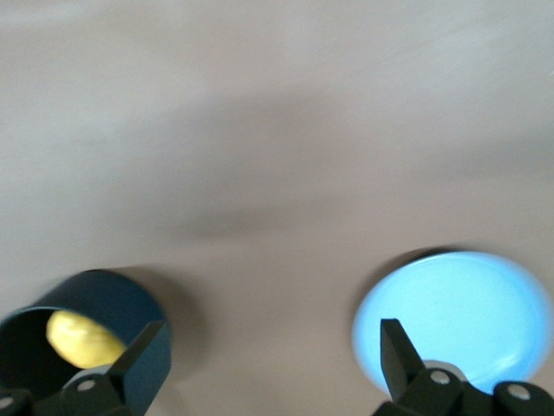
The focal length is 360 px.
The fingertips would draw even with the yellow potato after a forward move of 21.3 cm.
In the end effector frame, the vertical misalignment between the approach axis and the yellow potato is 12.9 cm down.
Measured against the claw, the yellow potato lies left.
